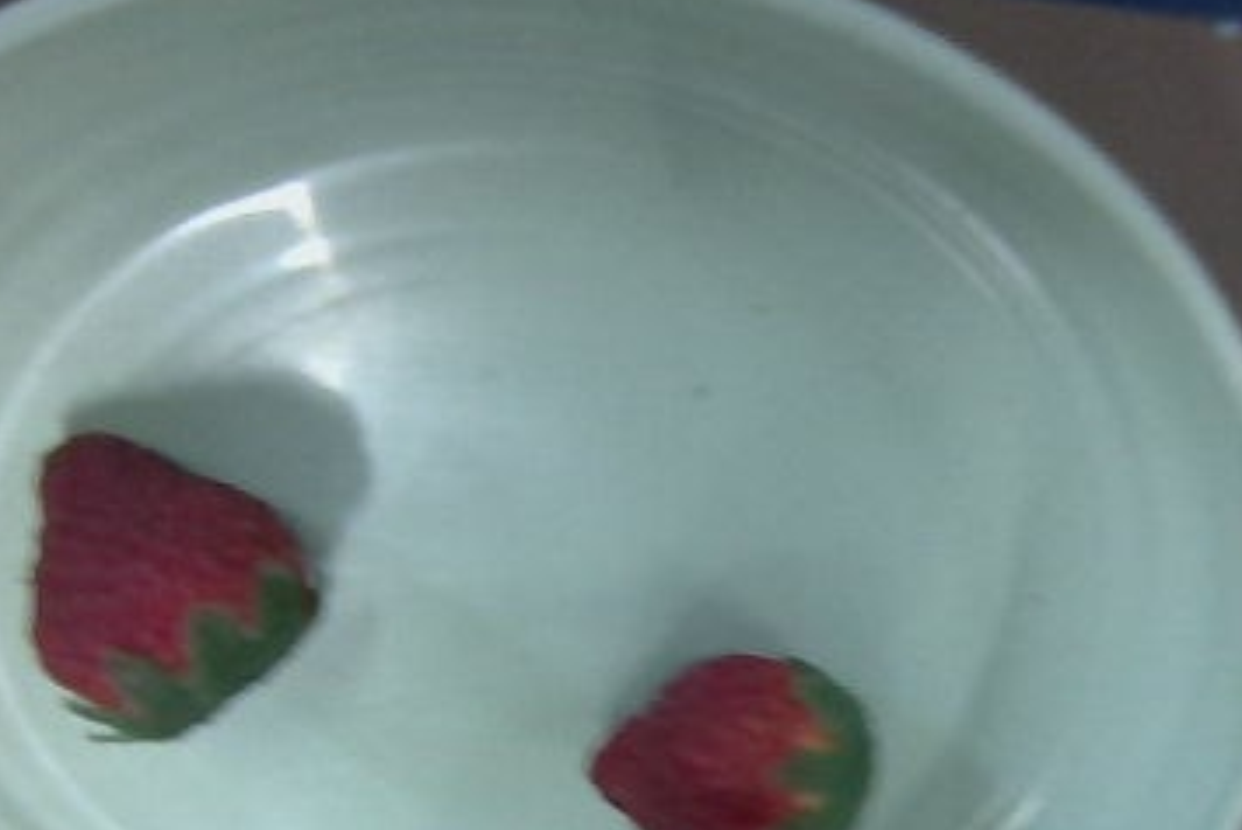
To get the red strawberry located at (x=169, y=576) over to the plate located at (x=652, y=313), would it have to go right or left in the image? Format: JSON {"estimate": "right"}
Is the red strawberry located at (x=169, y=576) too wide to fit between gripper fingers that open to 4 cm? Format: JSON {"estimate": false}
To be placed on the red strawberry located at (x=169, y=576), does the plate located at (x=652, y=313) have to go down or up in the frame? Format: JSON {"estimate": "down"}
